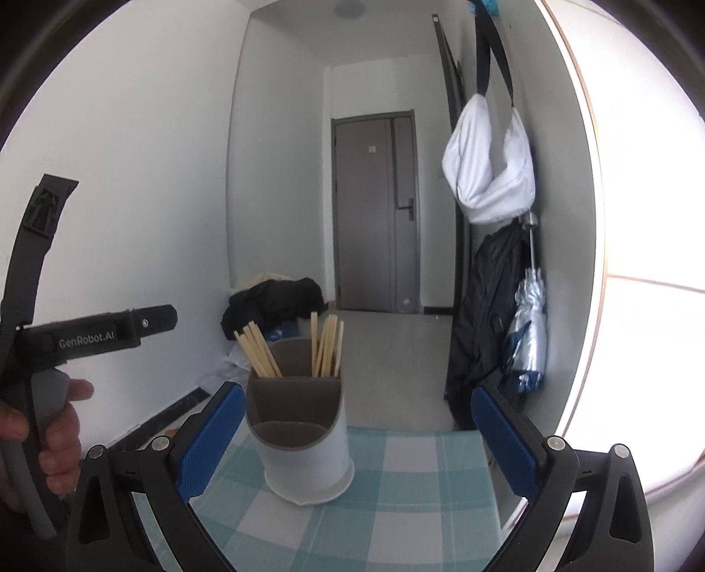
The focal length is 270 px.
How far is the chopsticks at (260, 354) from me, looking through this camera?
1.0 ft

From the camera's viewpoint, is the surface at (343, 235) closer in than the utensil holder at (302, 436)? Yes or no?
No

How far is the checked tablecloth at (414, 493) from me, looking through this camera?
0.9 ft

The surface at (332, 260) closer than the surface at (292, 315)? Yes or no?
No

